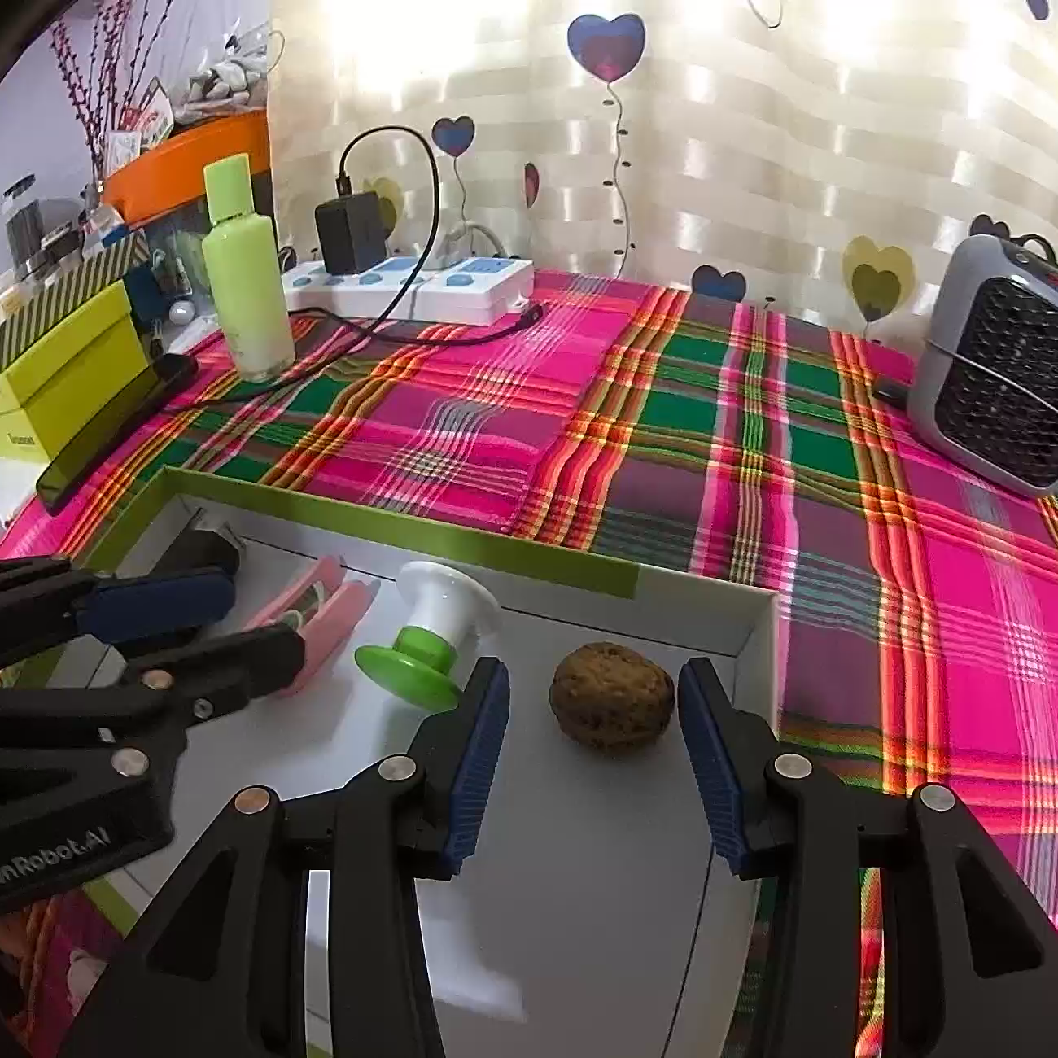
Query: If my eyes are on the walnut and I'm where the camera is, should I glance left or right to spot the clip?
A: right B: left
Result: B
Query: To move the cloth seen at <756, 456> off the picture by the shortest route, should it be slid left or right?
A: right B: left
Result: A
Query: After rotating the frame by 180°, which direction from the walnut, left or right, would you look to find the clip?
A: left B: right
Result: B
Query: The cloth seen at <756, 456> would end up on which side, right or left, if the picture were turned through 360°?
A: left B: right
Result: B
